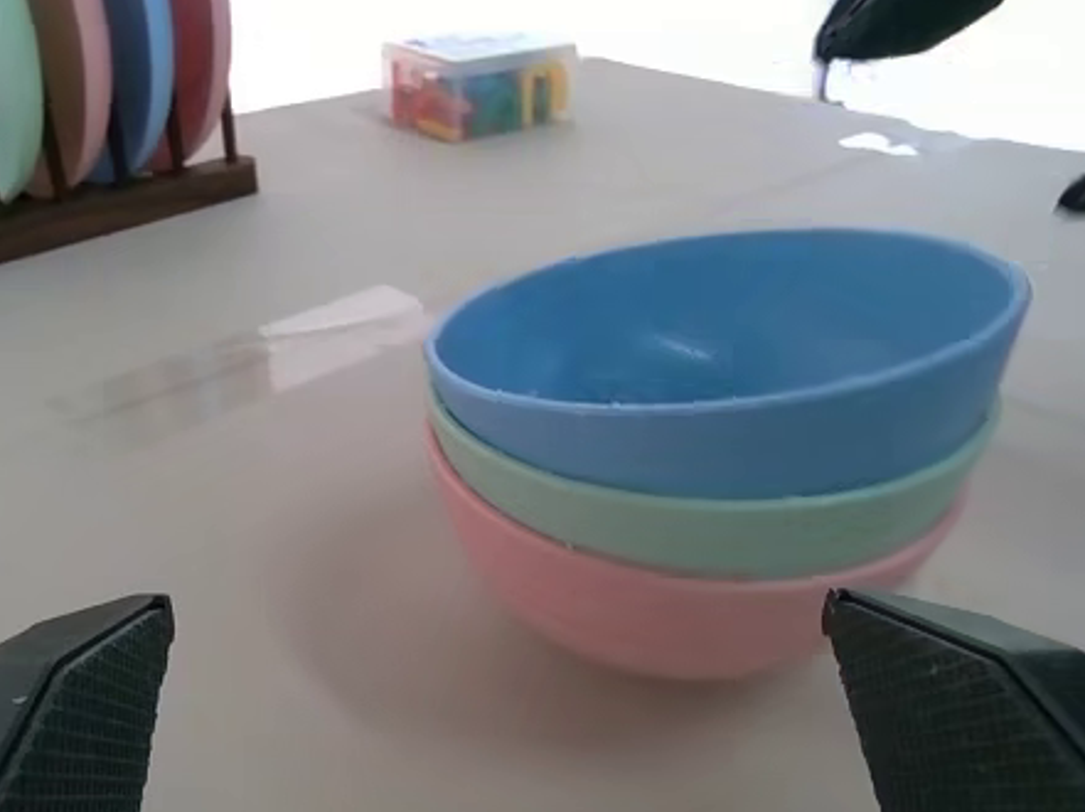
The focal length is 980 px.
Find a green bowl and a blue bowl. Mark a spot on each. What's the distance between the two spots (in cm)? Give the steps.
Green bowl: pixel (803, 535), depth: about 19.7 cm
Blue bowl: pixel (869, 382), depth: about 18.2 cm
Gap in the image plane: about 3.0 cm
Depth gap = 19.7 - 18.2 = 1.5 cm
Distance = sqrt(gap in the image plane^2 + depth gap^2) = sqrt(3.0^2 + 1.5^2) = 3.4 cm
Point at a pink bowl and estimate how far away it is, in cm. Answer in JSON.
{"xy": [633, 621], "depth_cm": 21.7}
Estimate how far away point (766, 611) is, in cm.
20.7
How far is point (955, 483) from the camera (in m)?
0.206
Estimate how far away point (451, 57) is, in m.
0.690
